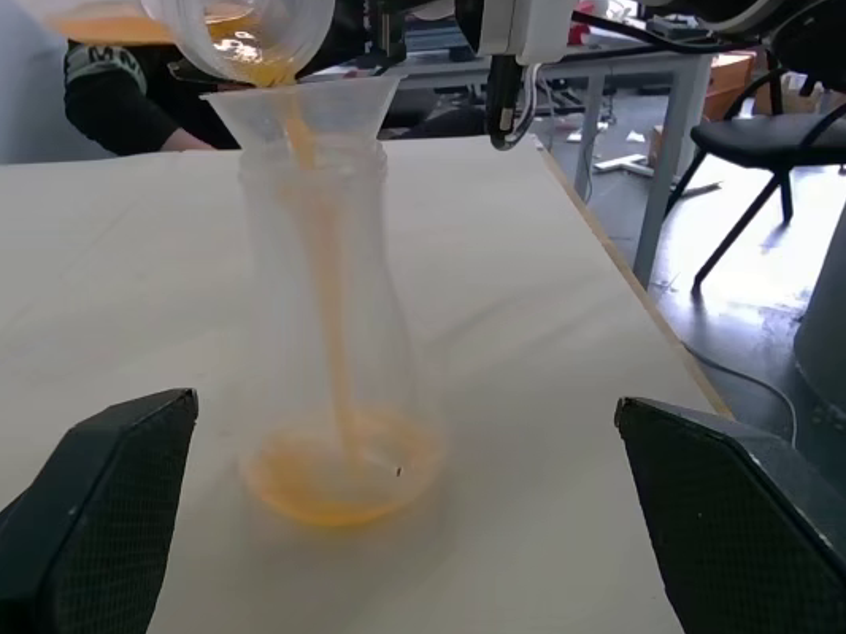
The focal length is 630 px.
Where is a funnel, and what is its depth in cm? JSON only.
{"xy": [369, 99], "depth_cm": 17.3}
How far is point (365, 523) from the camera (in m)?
0.24
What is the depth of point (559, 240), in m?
0.47
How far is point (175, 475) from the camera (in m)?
0.09
